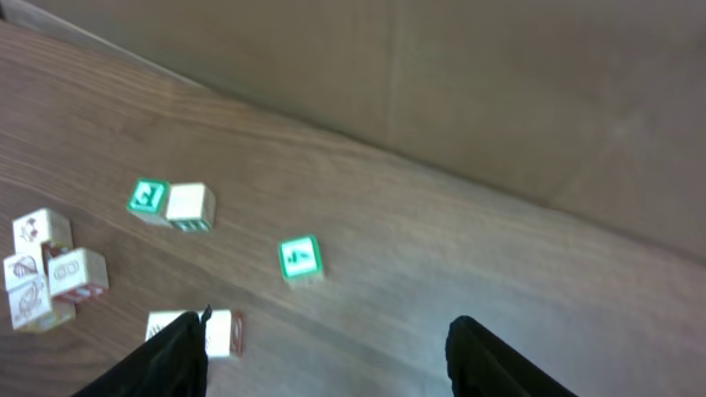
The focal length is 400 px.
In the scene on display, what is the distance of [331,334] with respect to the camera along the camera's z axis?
12.03 inches

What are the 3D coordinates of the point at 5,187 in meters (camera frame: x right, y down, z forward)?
(-0.343, -0.011, 0.374)

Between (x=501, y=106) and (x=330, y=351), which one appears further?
(x=330, y=351)

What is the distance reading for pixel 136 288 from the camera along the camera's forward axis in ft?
1.071

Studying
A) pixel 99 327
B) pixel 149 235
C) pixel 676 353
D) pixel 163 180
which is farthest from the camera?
pixel 163 180

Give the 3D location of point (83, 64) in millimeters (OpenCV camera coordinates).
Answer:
(-311, -155, 439)

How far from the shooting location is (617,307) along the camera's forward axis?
1.000 ft

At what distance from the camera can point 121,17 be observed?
387 millimetres

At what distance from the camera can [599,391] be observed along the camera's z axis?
282mm

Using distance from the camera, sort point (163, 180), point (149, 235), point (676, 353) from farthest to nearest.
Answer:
1. point (163, 180)
2. point (149, 235)
3. point (676, 353)

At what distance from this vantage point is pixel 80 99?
0.417 metres

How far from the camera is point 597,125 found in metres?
0.244

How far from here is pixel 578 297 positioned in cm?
30.9

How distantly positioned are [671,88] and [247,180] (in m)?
0.307

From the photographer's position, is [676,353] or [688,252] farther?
[688,252]

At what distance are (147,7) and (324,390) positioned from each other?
1.182 feet

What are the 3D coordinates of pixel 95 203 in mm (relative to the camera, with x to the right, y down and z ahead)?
(-242, 5, 362)

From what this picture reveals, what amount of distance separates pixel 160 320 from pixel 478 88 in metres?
0.276

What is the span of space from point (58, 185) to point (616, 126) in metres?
0.465

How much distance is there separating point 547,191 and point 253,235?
0.246m

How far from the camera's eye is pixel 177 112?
401 mm

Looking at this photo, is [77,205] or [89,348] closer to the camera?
[89,348]

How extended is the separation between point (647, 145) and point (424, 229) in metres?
0.161
